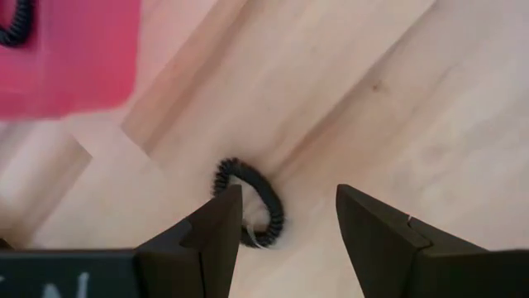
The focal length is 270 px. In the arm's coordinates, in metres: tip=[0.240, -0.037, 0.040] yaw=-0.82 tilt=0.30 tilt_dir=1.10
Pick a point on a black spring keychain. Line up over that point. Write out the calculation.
Black spring keychain: pixel (232, 166)
Going straight down, the gripper lands at: (293, 176)
Gap right in the image ~ -0.038 m
Gap up in the image ~ 0.006 m
Image right, in the arm's axes = (cos(yaw), sin(yaw)) = (cos(-0.82), sin(-0.82)) = (0.682, -0.731)
Image up, in the arm's axes = (-sin(yaw), cos(yaw)) = (0.731, 0.682)
Move = gap right * image right + gap up * image up = -0.038 * (0.682, -0.731) + 0.006 * (0.731, 0.682) = (-0.022, 0.032) m
New position = tip + move = (0.240, -0.037) + (-0.022, 0.032) = (0.218, -0.005) m
Distance to move = sqrt((-0.022)**2 + 0.032**2) = 0.039 m
Already lined up (within 0.02 m)? 0.039 >= 0.02, so no
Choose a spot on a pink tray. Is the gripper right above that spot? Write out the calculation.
Pink tray: pixel (88, 79)
Going straight down, the gripper lands at: (293, 176)
Gap right in the image ~ -0.104 m
Gap up in the image ~ 0.055 m
Image right, in the arm's axes = (cos(yaw), sin(yaw)) = (cos(-0.82), sin(-0.82)) = (0.682, -0.731)
Image up, in the arm's axes = (-sin(yaw), cos(yaw)) = (0.731, 0.682)
Move = gap right * image right + gap up * image up = -0.104 * (0.682, -0.731) + 0.055 * (0.731, 0.682) = (-0.031, 0.114) m
New position = tip + move = (0.240, -0.037) + (-0.031, 0.114) = (0.209, 0.077) m
Distance to move = sqrt((-0.031)**2 + 0.114**2) = 0.118 m
Lined up (within 0.02 m)? 0.118 >= 0.02, so no
